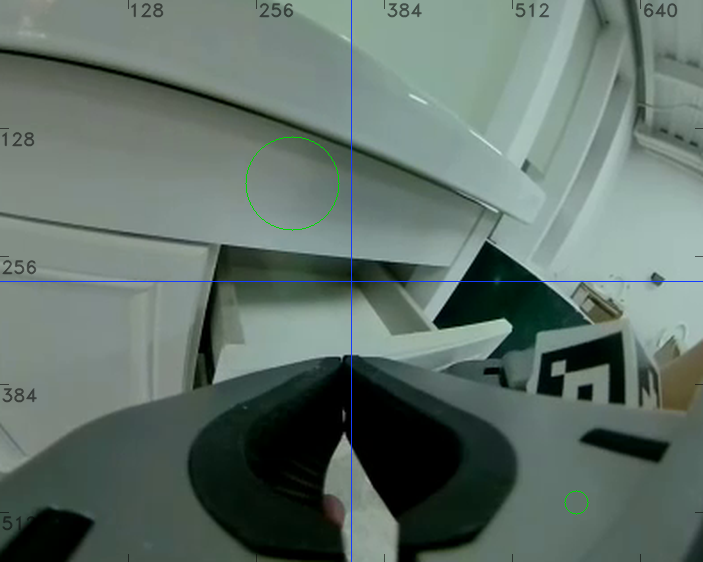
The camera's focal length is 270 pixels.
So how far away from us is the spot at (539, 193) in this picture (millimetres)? Depth: 280 millimetres.
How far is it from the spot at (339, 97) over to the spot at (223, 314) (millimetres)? That's roughly 186 millimetres.
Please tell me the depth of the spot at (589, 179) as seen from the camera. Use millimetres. Roughly 1952 millimetres from the viewpoint.
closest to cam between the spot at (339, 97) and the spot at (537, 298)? Pretty sure it's the spot at (339, 97).
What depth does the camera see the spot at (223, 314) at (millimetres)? Roughly 213 millimetres from the viewpoint.
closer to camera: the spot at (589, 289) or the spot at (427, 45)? I'd say the spot at (427, 45).
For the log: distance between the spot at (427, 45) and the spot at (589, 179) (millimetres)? I'd say 2360 millimetres.
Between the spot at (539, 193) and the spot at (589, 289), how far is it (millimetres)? ~2792 millimetres
